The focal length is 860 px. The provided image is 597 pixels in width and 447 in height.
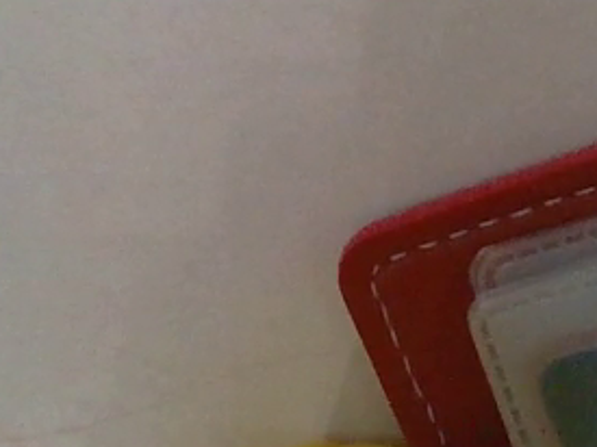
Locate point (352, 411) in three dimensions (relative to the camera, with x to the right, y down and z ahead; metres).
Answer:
(0.005, 0.018, 0.086)

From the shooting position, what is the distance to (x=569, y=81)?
7.1cm

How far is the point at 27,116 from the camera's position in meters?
0.08

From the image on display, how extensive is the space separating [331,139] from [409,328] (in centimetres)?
1.8

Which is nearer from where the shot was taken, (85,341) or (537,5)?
(537,5)

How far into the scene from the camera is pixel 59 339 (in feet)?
0.29

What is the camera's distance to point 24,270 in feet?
0.29

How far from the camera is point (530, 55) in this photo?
0.231 ft

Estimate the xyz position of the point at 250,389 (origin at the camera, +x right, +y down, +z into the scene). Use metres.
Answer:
(-0.005, 0.016, 0.087)

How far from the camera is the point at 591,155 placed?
2.80 inches

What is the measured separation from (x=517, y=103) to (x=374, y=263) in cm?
1.9

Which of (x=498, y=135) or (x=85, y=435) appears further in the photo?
(x=85, y=435)

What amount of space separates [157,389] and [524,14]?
0.05 meters

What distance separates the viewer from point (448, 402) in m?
0.08

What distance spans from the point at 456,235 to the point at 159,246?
0.03 metres

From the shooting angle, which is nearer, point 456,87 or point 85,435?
point 456,87

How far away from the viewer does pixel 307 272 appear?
0.08m

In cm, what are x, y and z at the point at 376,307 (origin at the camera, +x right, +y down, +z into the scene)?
(0.7, 0.7, 7.8)

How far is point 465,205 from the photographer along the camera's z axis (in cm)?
7.4

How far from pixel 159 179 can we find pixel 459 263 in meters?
0.03
